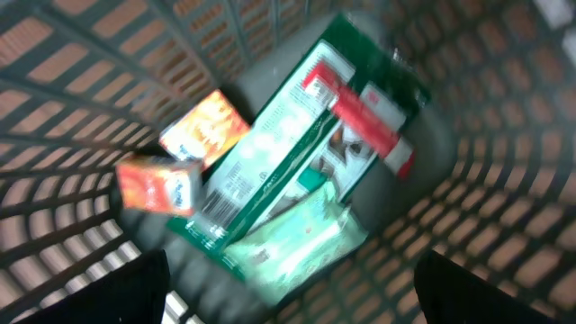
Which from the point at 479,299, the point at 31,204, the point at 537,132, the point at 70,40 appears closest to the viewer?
the point at 479,299

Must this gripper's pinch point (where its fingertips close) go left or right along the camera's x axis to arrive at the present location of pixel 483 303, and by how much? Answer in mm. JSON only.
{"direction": "right", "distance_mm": 42}

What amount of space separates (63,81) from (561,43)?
0.300 m

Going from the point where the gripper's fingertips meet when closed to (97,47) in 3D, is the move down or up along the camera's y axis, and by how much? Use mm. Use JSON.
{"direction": "up", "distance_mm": 93}

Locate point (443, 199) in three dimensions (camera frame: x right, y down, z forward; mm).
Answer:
(161, 39, 306)

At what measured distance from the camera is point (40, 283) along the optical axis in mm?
210

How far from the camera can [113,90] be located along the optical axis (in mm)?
188

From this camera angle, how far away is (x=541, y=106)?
226 millimetres

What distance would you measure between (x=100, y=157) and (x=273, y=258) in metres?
0.192

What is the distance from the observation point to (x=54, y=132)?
0.184m

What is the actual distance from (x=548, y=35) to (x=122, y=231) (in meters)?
0.406

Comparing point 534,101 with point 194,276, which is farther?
point 194,276

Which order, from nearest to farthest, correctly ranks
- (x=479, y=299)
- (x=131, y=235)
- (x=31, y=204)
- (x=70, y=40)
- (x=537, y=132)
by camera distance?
1. (x=479, y=299)
2. (x=70, y=40)
3. (x=31, y=204)
4. (x=537, y=132)
5. (x=131, y=235)

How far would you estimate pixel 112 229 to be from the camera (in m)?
0.302

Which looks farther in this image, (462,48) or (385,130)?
(385,130)

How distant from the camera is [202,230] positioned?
1.063ft

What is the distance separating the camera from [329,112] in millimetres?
318

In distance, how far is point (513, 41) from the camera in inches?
8.46

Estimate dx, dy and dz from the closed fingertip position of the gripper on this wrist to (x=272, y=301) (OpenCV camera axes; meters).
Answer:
(-0.019, 0.121, 0.229)

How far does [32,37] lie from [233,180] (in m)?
0.216

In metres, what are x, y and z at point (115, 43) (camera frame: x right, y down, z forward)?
(-0.093, -0.064, 0.155)

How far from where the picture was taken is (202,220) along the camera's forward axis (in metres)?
0.322

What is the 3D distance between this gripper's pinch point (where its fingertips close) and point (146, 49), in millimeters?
156

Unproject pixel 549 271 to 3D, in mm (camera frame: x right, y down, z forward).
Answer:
(164, 69, 183)

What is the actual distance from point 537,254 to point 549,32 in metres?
0.148

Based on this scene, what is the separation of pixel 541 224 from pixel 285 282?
23.0cm

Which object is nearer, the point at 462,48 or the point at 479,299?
the point at 479,299
